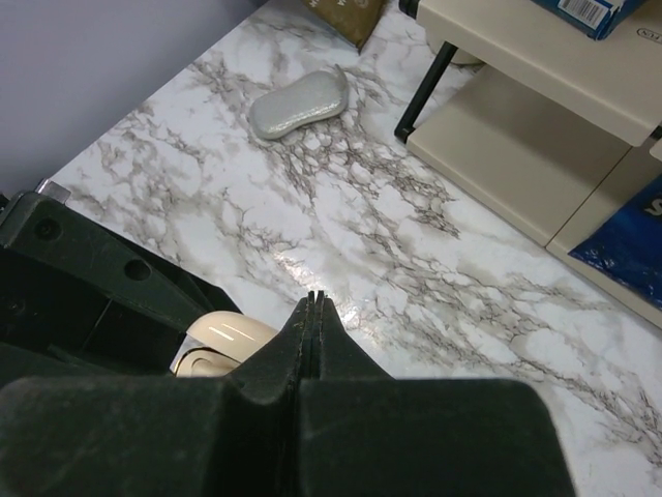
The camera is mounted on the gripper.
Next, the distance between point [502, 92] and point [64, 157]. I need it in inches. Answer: Approx. 28.0in.
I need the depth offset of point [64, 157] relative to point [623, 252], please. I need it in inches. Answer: Approx. 9.3in.
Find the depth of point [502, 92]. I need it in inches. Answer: Approx. 22.7in.
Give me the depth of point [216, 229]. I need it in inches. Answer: Approx. 22.9in.
